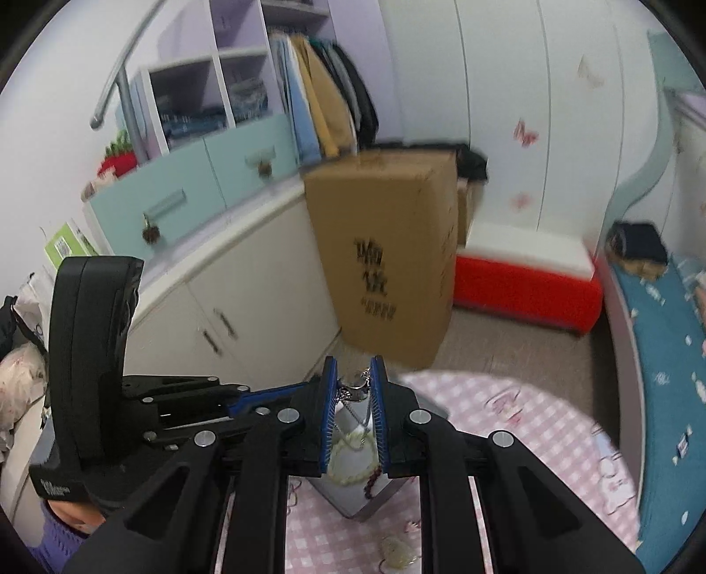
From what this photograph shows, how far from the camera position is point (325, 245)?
97.8cm

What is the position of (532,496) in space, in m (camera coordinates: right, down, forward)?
(0.046, 0.051, 0.044)

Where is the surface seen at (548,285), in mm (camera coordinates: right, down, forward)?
(844, -48, 973)

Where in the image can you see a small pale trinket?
[397,552]

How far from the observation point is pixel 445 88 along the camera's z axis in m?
0.948

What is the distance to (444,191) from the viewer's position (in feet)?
2.441

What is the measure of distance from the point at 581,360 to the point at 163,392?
148.3 centimetres

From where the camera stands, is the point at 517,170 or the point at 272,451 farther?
the point at 517,170

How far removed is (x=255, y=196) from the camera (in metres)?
0.839

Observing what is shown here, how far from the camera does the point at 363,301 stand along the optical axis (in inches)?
42.22

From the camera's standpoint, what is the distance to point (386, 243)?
2.741 ft

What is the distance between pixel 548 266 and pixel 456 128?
0.768 metres

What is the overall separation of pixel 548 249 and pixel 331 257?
99.1 cm

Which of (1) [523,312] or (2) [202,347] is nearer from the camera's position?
(2) [202,347]

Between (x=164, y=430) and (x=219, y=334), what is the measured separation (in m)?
0.690

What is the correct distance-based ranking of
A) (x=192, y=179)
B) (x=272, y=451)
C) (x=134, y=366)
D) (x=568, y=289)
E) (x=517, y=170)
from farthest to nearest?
(x=517, y=170)
(x=568, y=289)
(x=192, y=179)
(x=134, y=366)
(x=272, y=451)

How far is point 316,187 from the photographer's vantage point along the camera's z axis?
822 mm

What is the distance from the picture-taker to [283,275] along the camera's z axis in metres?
0.898

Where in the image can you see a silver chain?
(353, 391)
